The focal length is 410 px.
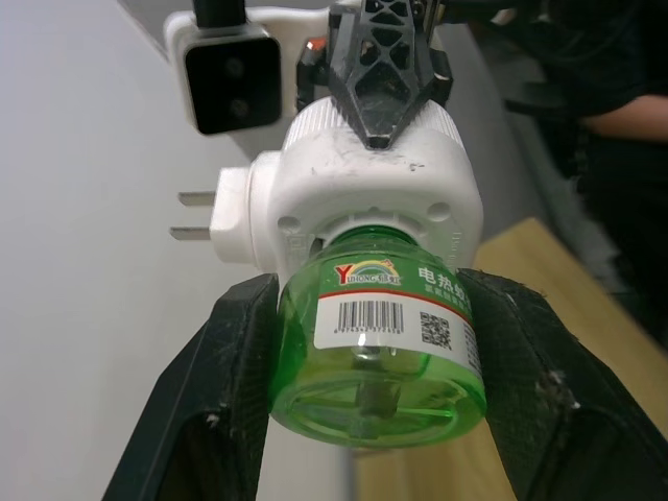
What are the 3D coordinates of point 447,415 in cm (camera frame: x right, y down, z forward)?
(2.2, 3.2, 7.8)

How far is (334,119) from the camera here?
0.336 feet

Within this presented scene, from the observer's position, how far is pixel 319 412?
79mm

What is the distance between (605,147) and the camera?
33.49 inches

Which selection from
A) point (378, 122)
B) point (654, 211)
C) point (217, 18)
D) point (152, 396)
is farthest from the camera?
point (654, 211)

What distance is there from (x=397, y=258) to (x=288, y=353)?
28mm

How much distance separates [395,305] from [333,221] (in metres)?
0.035

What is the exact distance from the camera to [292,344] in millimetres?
73

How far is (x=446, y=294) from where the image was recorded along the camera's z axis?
7.7cm

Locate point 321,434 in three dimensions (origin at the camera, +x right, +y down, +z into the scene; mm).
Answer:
(-2, 39, 87)

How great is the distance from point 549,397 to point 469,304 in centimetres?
2.1

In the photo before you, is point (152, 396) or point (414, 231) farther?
point (414, 231)

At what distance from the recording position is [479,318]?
0.250 ft

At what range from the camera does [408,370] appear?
7.0 cm

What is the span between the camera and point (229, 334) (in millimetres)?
68

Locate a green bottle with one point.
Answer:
(377, 344)

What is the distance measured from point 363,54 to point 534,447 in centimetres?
9.2

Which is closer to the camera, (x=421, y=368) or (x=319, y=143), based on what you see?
(x=421, y=368)
